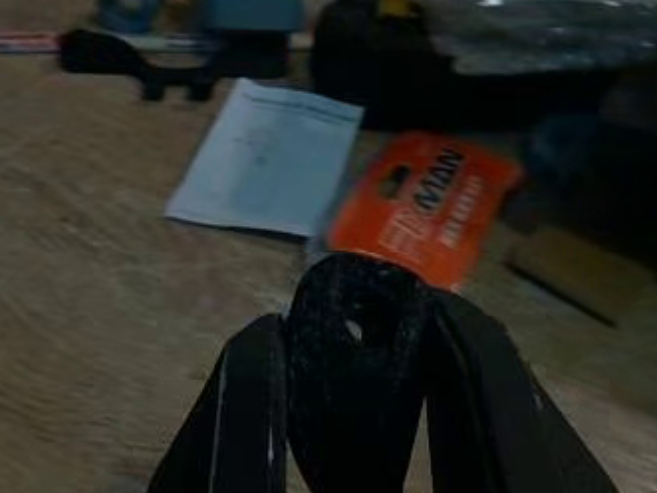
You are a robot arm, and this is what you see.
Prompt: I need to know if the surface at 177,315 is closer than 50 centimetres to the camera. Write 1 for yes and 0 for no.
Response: 1

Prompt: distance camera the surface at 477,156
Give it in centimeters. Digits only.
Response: 29.8

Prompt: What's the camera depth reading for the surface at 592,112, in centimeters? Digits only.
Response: 30.6

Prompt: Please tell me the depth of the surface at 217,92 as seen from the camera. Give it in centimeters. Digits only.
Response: 32.6

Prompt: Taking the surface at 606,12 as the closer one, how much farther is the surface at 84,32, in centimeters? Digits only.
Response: 6.5

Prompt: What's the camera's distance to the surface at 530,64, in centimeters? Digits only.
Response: 28.6

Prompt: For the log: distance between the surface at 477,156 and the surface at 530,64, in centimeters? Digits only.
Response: 3.7

